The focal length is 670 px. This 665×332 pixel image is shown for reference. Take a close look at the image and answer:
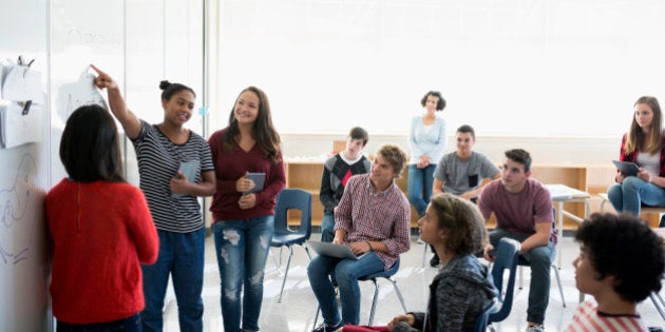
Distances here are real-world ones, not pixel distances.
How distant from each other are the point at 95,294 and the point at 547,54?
6826 mm

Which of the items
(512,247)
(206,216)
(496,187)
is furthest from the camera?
(206,216)

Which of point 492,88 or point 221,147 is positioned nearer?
point 221,147

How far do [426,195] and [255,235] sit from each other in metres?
3.50

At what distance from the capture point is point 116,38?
3113 mm

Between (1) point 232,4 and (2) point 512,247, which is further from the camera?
(1) point 232,4

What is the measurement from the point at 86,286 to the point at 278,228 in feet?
9.58

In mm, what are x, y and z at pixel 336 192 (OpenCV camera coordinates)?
(27, 190, 4828)

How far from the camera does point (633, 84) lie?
25.7ft

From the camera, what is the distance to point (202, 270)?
310 centimetres

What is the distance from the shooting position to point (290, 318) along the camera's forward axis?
4359 millimetres

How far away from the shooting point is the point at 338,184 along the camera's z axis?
483cm

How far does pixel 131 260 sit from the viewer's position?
219 centimetres

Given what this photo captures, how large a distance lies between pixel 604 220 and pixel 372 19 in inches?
244

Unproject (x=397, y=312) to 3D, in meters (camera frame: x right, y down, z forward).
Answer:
(0.44, 0.99, 4.51)

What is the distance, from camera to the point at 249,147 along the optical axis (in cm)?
345

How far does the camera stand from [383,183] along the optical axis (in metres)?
3.77

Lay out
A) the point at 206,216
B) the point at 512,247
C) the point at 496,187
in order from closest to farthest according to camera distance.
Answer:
1. the point at 512,247
2. the point at 496,187
3. the point at 206,216

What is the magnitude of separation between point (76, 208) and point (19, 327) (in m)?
0.40

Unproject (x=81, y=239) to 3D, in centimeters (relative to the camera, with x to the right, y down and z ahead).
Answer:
(-78, 23, 209)

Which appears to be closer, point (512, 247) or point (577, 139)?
point (512, 247)

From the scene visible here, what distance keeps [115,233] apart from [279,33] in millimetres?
5888

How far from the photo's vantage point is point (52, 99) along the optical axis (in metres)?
2.28
